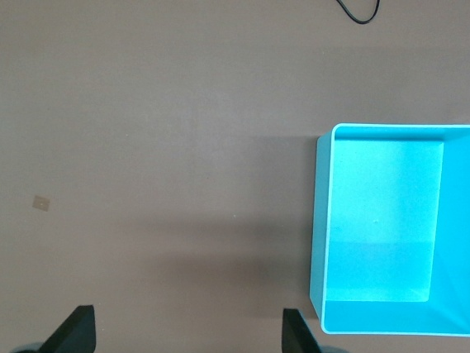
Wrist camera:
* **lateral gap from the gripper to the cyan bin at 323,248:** 7.4 inches right
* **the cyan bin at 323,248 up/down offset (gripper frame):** 2.2 inches down
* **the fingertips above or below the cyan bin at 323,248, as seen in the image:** below
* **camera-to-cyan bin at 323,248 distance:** 19.7 inches
